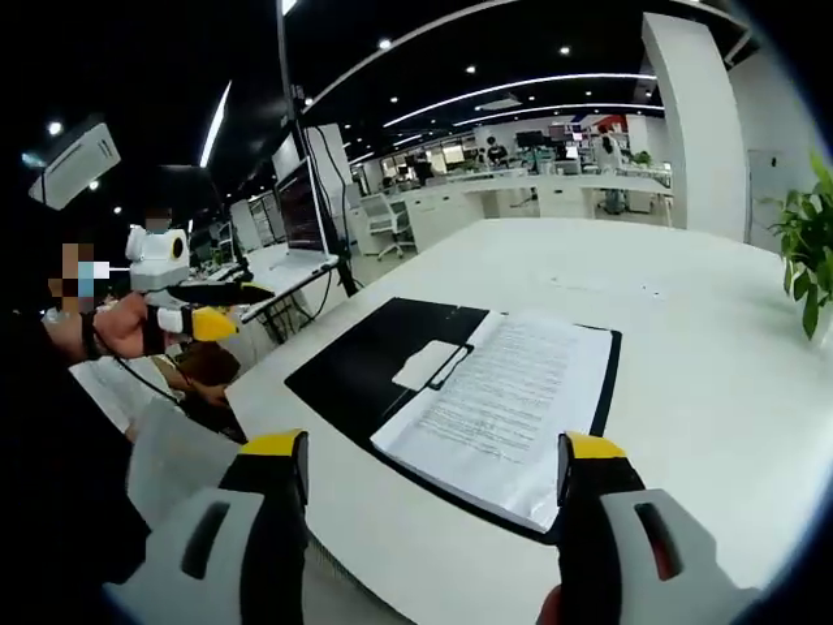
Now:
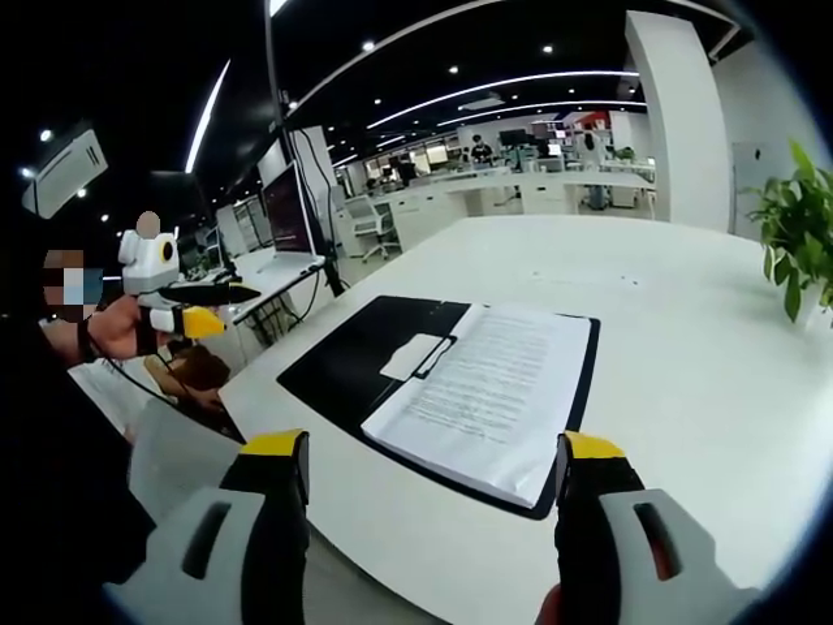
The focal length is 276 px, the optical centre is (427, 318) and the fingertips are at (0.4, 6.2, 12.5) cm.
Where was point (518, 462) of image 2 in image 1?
[534, 485]
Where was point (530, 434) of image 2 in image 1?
[547, 454]
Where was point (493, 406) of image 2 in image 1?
[510, 424]
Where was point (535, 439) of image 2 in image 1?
[550, 458]
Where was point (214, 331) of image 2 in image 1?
[224, 333]
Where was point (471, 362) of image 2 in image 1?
[488, 374]
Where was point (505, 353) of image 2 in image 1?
[523, 365]
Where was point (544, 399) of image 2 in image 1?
[563, 416]
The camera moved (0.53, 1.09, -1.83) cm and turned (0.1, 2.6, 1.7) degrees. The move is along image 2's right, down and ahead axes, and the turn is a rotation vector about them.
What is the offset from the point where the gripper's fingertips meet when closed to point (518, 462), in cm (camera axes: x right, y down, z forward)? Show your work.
In image 1: (534, 485)
Lens distortion: too large to triangulate
Estimated depth ≈ 22.0 cm
Right of the camera ≈ 8.4 cm
Down from the camera ≈ 13.3 cm
Offset = (right, down, depth) − fingertips = (8.4, 13.3, 22.0) − (0.4, 6.2, 12.5) = (8.0, 7.1, 9.5) cm
Between the fingers? no
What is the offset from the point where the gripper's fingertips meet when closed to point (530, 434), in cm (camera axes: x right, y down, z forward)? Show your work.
In image 1: (547, 454)
Lens distortion: too large to triangulate
Estimated depth ≈ 24.6 cm
Right of the camera ≈ 10.4 cm
Down from the camera ≈ 11.6 cm
Offset = (right, down, depth) − fingertips = (10.4, 11.6, 24.6) − (0.4, 6.2, 12.5) = (10.0, 5.4, 12.1) cm
Between the fingers? no
